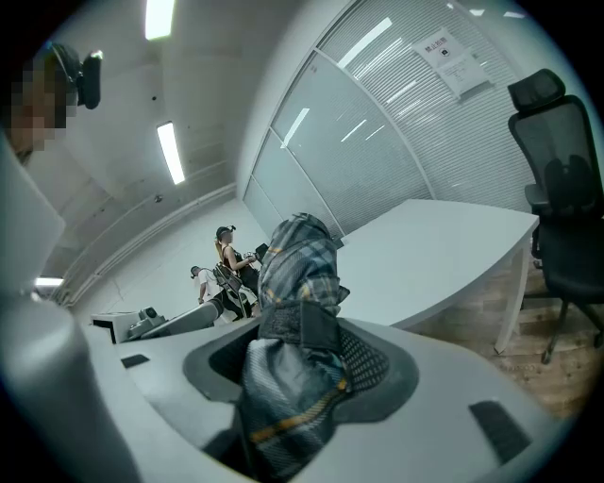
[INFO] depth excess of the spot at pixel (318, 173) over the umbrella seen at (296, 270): 4.7 ft.
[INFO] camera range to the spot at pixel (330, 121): 3.5 ft.
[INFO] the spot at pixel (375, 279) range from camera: 1.6 ft.
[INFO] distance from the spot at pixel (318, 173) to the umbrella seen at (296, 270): 5.4 ft.
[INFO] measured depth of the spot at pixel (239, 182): 9.5 ft.
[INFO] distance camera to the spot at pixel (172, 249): 8.0 ft.
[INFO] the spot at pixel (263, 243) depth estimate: 11.5 ft.
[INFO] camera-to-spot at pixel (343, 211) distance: 5.2 ft.
